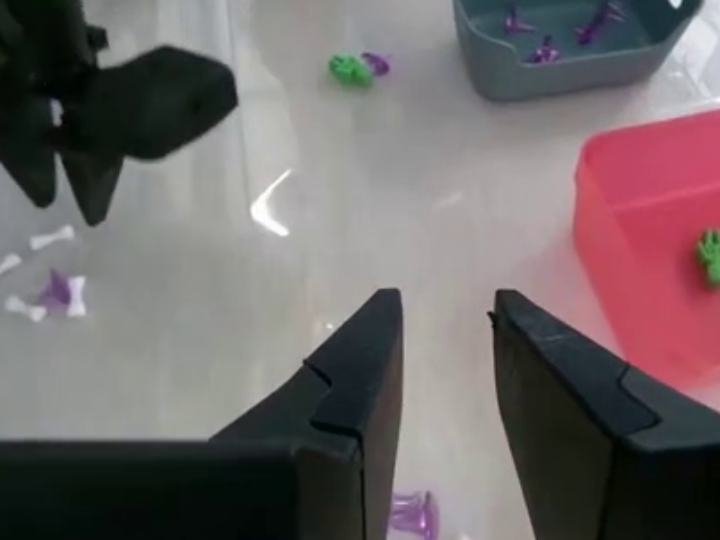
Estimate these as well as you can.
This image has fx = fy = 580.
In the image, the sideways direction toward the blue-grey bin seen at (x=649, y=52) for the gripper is right.
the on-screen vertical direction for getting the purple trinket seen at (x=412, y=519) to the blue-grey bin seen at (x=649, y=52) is up
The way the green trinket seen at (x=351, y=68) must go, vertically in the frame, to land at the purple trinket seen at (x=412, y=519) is down.
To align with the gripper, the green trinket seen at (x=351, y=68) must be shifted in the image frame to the right.
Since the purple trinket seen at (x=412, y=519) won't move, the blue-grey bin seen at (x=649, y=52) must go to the left in the image to meet it.
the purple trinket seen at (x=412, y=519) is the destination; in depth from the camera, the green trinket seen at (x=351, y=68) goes closer
